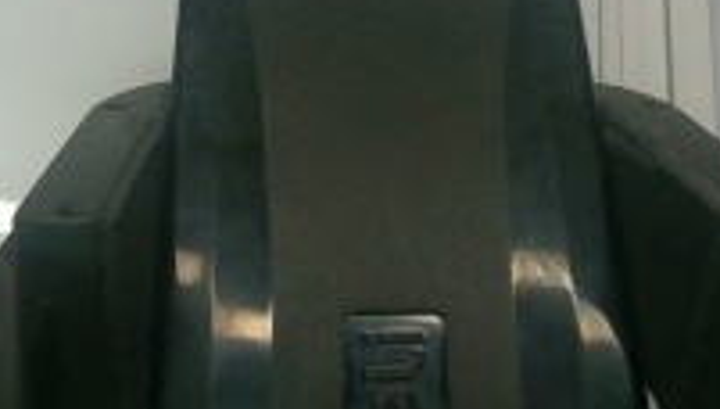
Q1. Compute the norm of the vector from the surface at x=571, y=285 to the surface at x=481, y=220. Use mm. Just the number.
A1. 11

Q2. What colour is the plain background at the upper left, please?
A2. Pale grey or off-white

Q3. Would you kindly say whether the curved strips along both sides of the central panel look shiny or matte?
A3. They look shiny, with bright reflections on them.

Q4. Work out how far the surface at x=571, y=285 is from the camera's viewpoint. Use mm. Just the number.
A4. 78

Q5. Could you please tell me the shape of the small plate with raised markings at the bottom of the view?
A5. Rectangle with rounded corners

